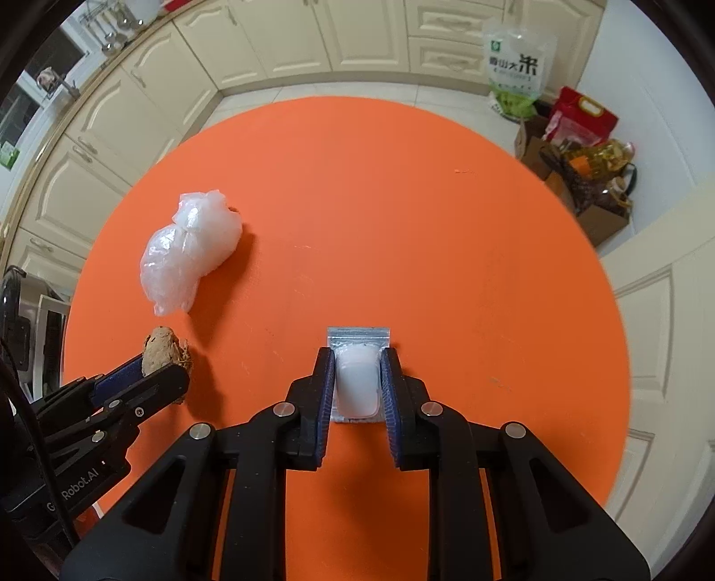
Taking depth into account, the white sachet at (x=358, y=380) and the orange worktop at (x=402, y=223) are 3.7 inches apart.
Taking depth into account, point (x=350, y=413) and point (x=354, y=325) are 2.0 inches apart.
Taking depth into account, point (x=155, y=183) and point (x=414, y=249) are 10.7 inches apart.
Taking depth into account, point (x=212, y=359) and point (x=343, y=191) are 5.5 inches apart.
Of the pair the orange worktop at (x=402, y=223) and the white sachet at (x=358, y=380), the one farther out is the orange worktop.
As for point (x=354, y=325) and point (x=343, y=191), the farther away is point (x=343, y=191).
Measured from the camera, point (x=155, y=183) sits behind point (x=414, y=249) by 2.7 inches.
